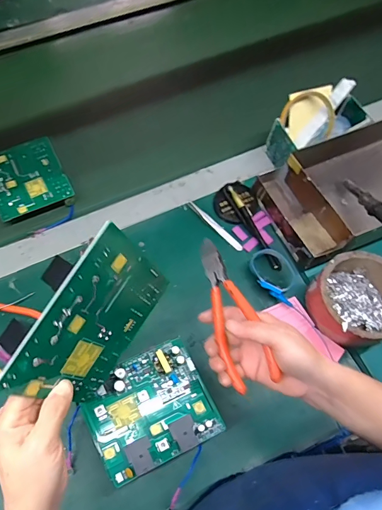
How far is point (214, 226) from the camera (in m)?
0.557
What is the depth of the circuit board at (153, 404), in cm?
39.2
